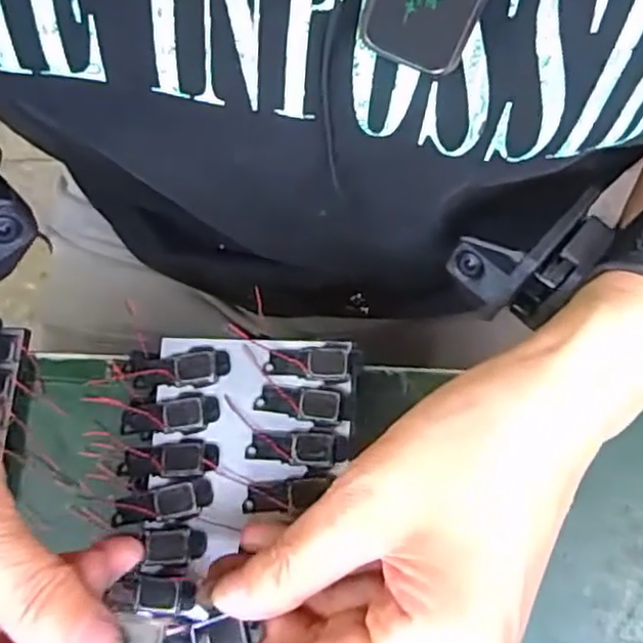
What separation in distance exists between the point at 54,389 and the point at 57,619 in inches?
5.67

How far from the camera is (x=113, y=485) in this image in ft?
0.973

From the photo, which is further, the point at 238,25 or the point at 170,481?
the point at 170,481

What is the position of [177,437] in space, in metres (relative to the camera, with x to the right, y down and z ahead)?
(-0.059, 0.048, 0.282)

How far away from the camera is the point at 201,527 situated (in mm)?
271

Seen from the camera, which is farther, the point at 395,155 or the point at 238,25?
the point at 395,155

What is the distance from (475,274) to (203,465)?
12.9 centimetres

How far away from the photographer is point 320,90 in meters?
0.203

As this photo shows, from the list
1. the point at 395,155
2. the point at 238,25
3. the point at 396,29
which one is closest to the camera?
the point at 396,29

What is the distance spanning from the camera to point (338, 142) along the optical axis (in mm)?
216

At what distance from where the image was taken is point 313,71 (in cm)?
19.9

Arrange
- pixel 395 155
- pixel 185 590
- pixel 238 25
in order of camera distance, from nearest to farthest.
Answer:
pixel 238 25
pixel 395 155
pixel 185 590

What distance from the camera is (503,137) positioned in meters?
0.199

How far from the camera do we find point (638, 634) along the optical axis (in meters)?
0.275

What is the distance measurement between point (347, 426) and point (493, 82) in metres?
0.146

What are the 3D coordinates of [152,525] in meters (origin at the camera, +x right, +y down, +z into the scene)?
(-0.067, 0.081, 0.273)

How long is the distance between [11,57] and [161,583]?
0.188m

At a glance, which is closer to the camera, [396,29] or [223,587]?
[396,29]

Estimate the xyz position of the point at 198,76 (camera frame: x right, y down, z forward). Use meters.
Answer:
(-0.036, -0.072, 0.205)

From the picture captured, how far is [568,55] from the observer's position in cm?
17.7

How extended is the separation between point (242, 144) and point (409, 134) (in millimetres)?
55

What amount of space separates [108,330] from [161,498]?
0.598 ft

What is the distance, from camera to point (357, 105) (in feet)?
0.669
